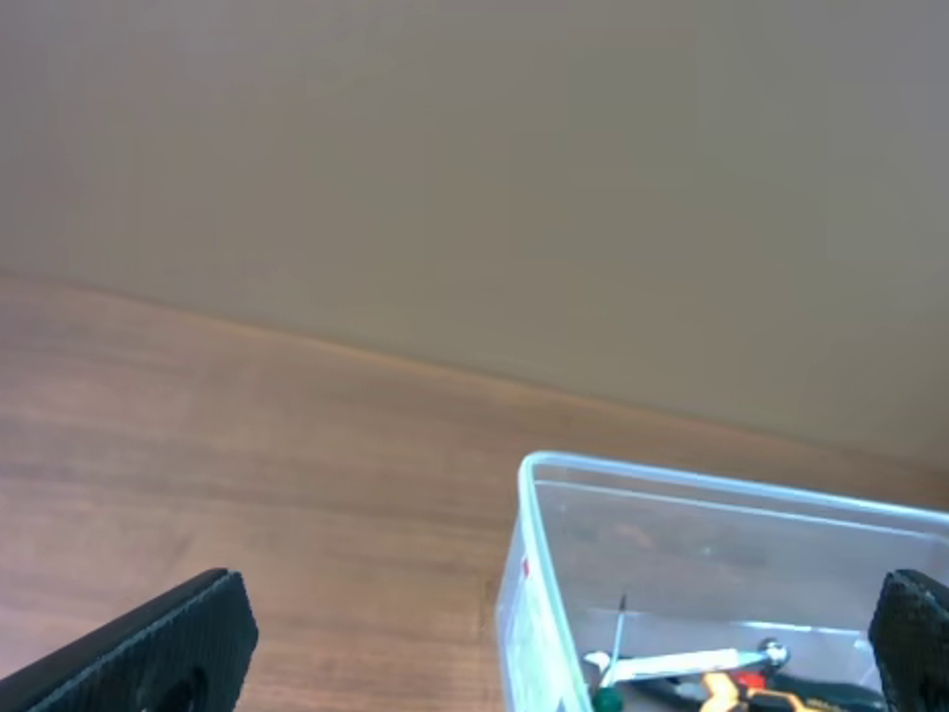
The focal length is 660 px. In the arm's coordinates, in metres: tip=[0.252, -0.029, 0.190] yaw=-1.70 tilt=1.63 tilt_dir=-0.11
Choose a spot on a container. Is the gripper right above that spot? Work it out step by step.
Container: pixel (740, 560)
Going straight down, the gripper lands: below the image
Offset right in the image ≈ 0.157 m
Offset up in the image ≈ 0.245 m
Image right, in the arm's axes = (cos(yaw), sin(yaw)) = (cos(-1.70), sin(-1.70)) = (-0.129, -0.992)
Image up, in the arm's axes = (-sin(yaw), cos(yaw)) = (0.992, -0.129)
Move = offset right × image right + offset up × image up = 0.157 × (-0.129, -0.992) + 0.245 × (0.992, -0.129) = (0.223, -0.187) m
Target = tip + move = (0.252, -0.029) + (0.223, -0.187) = (0.475, -0.216) m
Length of the move = √(0.223² + (-0.187)²) = 0.291 m
Lined up (within 0.02 m)? 0.291 ≥ 0.02, so no
